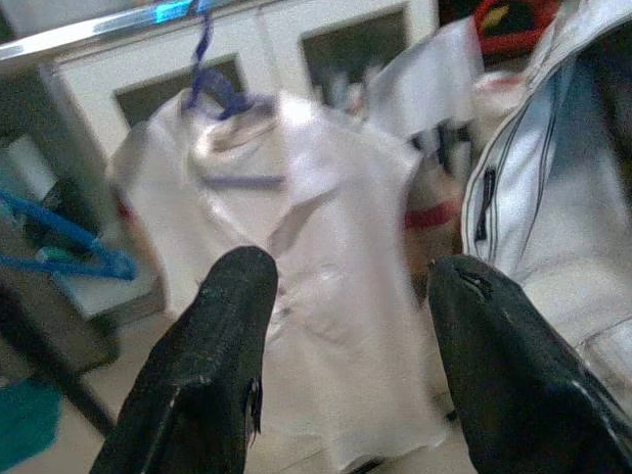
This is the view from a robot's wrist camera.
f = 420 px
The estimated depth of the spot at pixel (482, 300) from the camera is 7.5 cm.
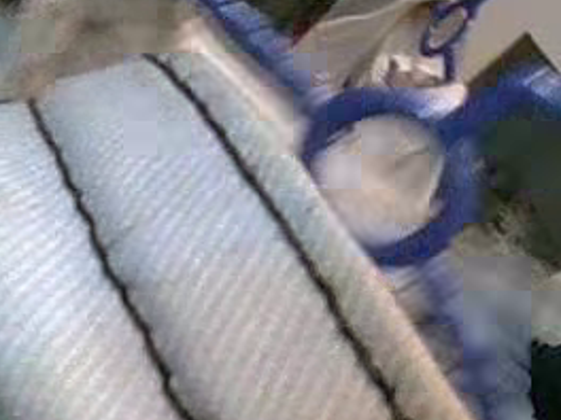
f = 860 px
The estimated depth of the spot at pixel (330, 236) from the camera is 6.2 cm.
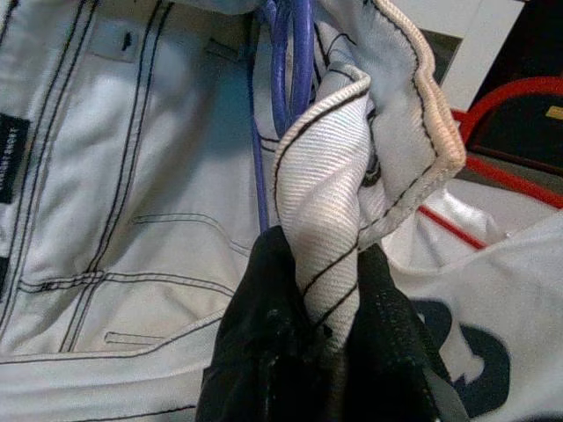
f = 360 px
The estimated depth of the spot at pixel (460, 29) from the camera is 57.9 cm.
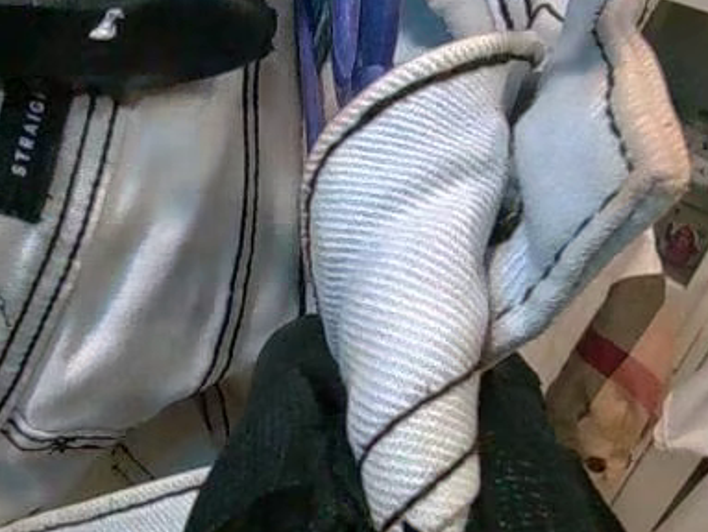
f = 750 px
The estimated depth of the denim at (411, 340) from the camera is 6.3 cm.
